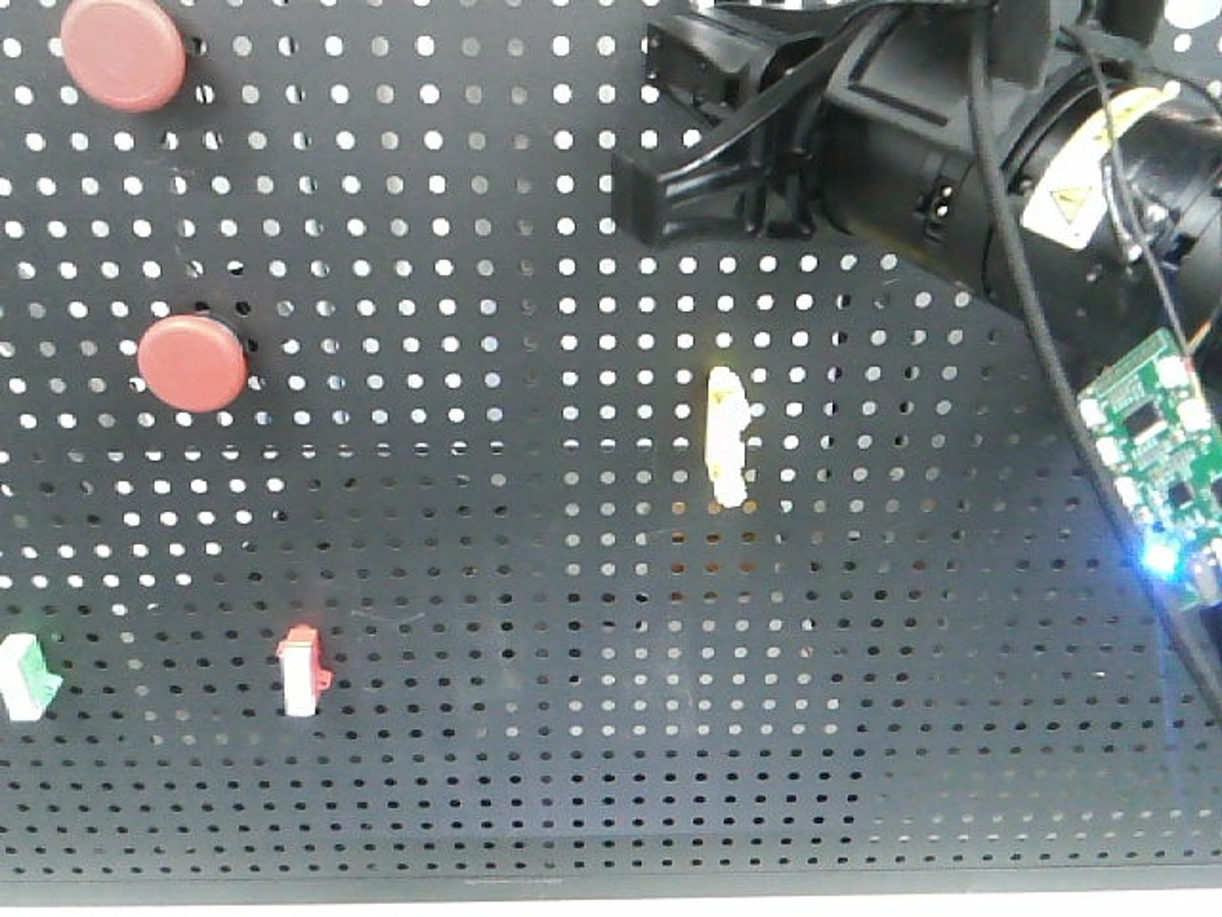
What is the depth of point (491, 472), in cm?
40.6
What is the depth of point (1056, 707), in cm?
46.8
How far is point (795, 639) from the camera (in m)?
0.446
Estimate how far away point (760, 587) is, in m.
0.433
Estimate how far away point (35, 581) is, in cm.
42.2
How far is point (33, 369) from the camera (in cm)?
37.5
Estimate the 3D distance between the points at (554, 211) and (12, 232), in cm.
20.4
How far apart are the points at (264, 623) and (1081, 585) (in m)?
0.380
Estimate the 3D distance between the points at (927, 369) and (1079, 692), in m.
0.195
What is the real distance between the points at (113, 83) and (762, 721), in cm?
38.4
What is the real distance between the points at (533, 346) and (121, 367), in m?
0.166
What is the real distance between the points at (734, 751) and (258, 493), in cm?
26.2
